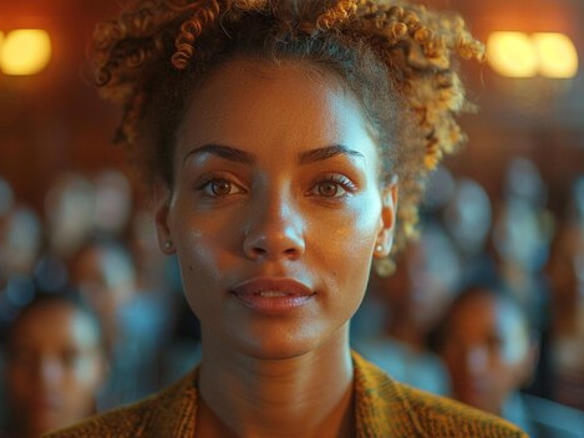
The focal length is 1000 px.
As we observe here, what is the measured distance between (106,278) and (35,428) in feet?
4.45

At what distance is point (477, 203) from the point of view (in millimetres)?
5842

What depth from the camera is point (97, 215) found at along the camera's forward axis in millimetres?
6337

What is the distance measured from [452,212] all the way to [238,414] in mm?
4320

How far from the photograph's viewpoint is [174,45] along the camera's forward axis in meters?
1.29

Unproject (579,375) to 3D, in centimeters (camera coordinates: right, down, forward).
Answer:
(91, 50, 319)

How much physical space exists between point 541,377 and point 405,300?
24.1 inches

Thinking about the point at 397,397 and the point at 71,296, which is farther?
the point at 71,296

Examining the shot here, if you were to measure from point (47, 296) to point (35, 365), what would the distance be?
0.97 ft

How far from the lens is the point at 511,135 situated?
7125 mm

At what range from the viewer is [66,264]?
4.31 m

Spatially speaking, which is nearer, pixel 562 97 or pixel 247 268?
pixel 247 268

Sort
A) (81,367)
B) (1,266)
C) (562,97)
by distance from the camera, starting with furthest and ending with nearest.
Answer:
(562,97), (1,266), (81,367)

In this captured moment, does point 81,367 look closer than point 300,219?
No

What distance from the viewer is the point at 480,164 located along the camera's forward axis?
718 centimetres

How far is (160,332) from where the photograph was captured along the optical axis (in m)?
4.12

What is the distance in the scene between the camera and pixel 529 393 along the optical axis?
3069 mm

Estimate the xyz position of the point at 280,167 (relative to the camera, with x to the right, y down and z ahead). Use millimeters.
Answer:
(-13, -60, 1166)

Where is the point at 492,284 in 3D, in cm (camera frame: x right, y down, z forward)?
(63, 21, 316)

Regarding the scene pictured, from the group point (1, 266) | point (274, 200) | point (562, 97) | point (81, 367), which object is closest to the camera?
point (274, 200)

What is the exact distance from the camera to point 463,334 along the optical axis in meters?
2.92

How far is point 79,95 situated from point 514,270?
3.77 m

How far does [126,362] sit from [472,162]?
4.04 m
